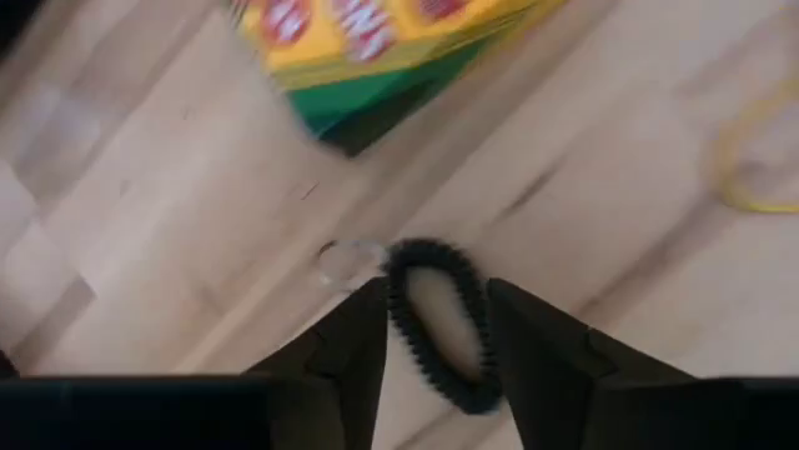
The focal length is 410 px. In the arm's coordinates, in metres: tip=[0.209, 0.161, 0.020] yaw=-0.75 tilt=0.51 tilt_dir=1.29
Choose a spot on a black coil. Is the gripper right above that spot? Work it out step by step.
Black coil: pixel (415, 254)
Where the gripper would land: (452, 293)
Gap right in the picture: about -0.012 m
Gap up in the picture: about 0.012 m
Picture right, in the arm's axes = (cos(yaw), sin(yaw)) = (cos(-0.75), sin(-0.75)) = (0.732, -0.682)
Picture up, in the arm's axes = (-sin(yaw), cos(yaw)) = (0.682, 0.732)
Move = gap right * picture right + gap up * picture up = -0.012 * (0.732, -0.682) + 0.012 * (0.682, 0.732) = (-0.001, 0.017) m
Target = tip + move = (0.209, 0.161) + (-0.001, 0.017) = (0.208, 0.178) m
Distance to move = sqrt((-0.001)^2 + 0.017^2) = 0.017 m
Lined up (within 0.02 m)? 0.017 < 0.02, so yes
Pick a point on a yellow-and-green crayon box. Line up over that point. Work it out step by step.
Yellow-and-green crayon box: pixel (362, 55)
Where the gripper would land: (452, 293)
Gap right in the picture: about -0.020 m
Gap up in the picture: about 0.066 m
Picture right, in the arm's axes = (cos(yaw), sin(yaw)) = (cos(-0.75), sin(-0.75)) = (0.732, -0.682)
Picture up, in the arm's axes = (-sin(yaw), cos(yaw)) = (0.682, 0.732)
Move = gap right * picture right + gap up * picture up = -0.020 * (0.732, -0.682) + 0.066 * (0.682, 0.732) = (0.030, 0.062) m
Target = tip + move = (0.209, 0.161) + (0.030, 0.062) = (0.239, 0.223) m
Distance to move = sqrt(0.030^2 + 0.062^2) = 0.069 m
Lined up before the move (within 0.02 m)? 0.069 >= 0.02, so no
